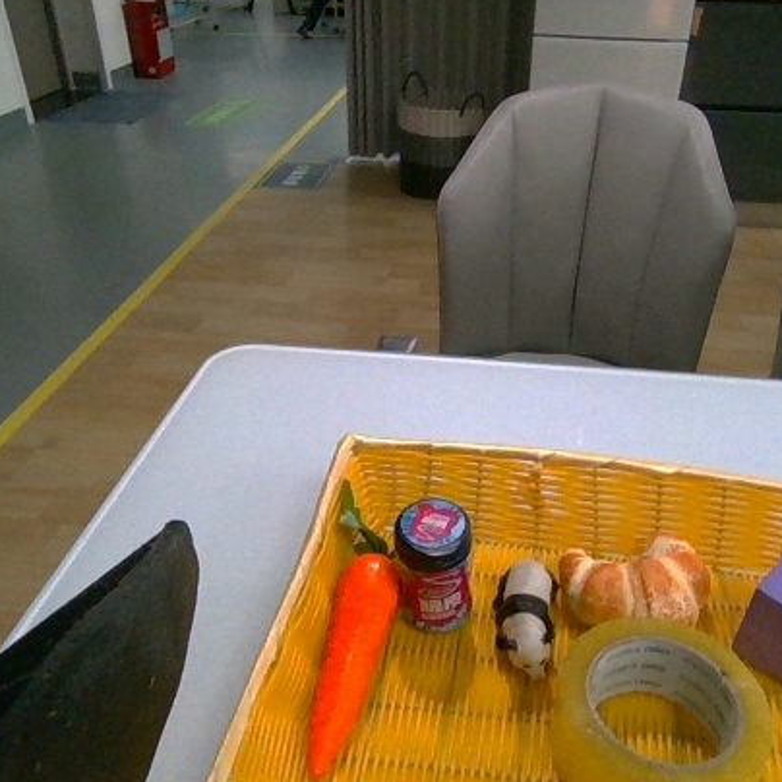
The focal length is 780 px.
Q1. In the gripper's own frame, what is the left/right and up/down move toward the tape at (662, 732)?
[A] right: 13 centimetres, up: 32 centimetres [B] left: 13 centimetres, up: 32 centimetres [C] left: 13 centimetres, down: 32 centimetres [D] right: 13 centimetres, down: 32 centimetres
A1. D

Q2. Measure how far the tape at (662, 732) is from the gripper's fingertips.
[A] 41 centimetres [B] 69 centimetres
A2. A

